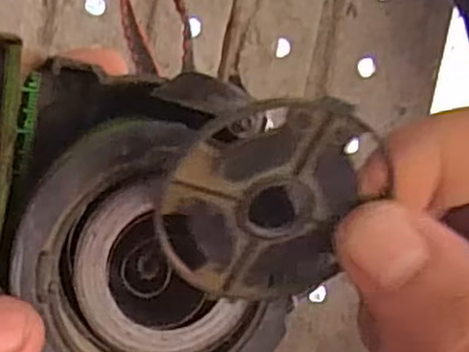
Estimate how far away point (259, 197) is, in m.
0.139
